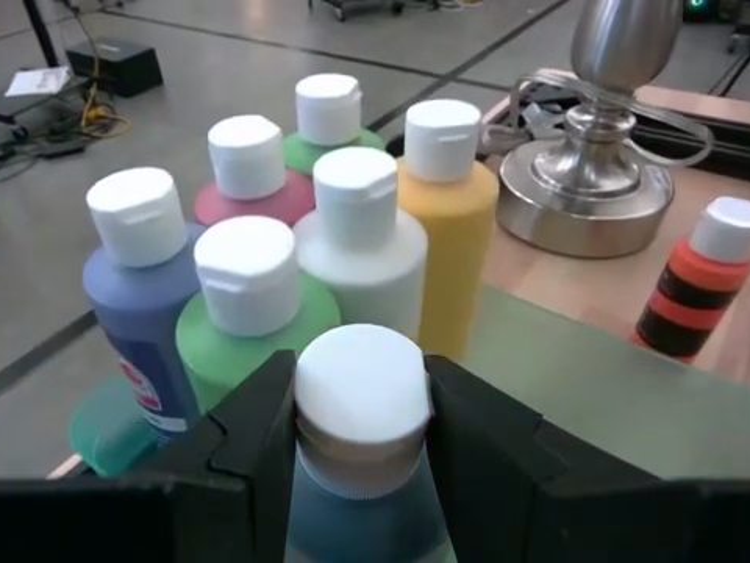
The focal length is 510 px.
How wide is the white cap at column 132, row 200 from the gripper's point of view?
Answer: Around 2.6 cm
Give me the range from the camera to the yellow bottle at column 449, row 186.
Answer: Around 19.0 cm
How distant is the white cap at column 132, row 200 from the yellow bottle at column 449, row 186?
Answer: Around 11.3 cm
